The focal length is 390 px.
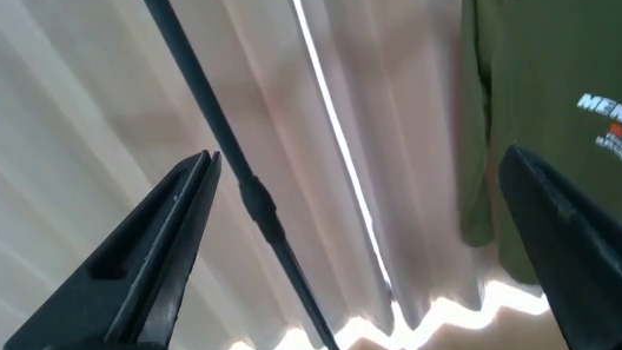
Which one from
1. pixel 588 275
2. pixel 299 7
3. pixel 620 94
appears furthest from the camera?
pixel 299 7

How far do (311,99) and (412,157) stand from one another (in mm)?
248

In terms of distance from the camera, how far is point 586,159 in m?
0.50

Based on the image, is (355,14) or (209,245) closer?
(355,14)

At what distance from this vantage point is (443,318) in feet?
3.61

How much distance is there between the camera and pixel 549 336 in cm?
99.2

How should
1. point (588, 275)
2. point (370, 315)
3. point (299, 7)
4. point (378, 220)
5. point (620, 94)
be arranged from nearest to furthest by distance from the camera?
1. point (588, 275)
2. point (620, 94)
3. point (299, 7)
4. point (378, 220)
5. point (370, 315)

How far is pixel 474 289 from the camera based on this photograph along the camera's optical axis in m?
1.01

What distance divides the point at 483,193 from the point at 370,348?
2.026 ft

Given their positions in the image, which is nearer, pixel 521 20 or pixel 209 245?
pixel 521 20

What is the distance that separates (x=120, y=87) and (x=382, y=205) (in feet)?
1.81

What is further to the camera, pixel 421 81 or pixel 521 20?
pixel 421 81

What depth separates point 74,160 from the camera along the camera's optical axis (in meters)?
0.79

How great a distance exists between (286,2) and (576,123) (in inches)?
17.25

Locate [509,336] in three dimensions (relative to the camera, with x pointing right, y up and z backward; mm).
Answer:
(538, -439, -1022)

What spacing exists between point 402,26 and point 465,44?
105mm

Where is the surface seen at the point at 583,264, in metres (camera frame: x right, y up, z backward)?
(0.078, -0.026, -0.107)

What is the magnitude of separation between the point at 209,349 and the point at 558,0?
121.9 centimetres

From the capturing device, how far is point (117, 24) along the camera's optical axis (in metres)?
0.64

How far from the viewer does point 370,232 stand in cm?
88.6

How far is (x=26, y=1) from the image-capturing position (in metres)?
0.59

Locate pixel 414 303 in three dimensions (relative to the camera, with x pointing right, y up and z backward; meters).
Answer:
(0.281, -0.350, -1.047)

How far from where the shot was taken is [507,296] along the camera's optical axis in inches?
41.81
